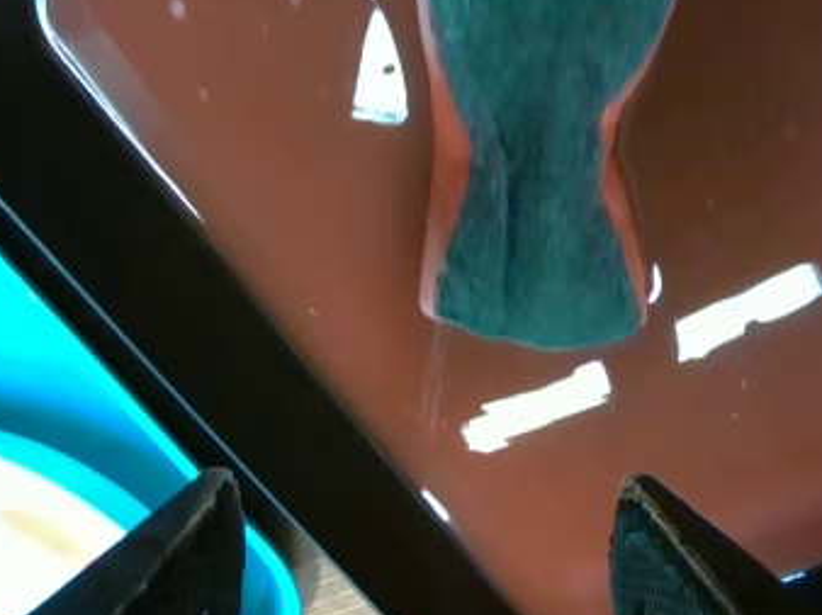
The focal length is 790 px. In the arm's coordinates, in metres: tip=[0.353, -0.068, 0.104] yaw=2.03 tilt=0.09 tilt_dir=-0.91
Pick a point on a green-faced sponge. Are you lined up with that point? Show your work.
Green-faced sponge: at (541, 156)
Spot straight below the gripper: (459, 235)
Offset right in the picture ≈ 0.015 m
Offset up in the picture ≈ 0.017 m
Picture right, in the arm's axes = (cos(yaw), sin(yaw)) = (cos(2.03), sin(2.03)) = (-0.443, 0.896)
Picture up, in the arm's axes = (-sin(yaw), cos(yaw)) = (-0.896, -0.443)
Move = offset right × picture right + offset up × picture up = 0.015 × (-0.443, 0.896) + 0.017 × (-0.896, -0.443) = (-0.022, 0.006) m
New position = tip + move = (0.353, -0.068) + (-0.022, 0.006) = (0.331, -0.062) m
Length of the move = √((-0.022)² + 0.006²) = 0.023 m
Lined up (within 0.02 m)? 0.023 ≥ 0.02, so no
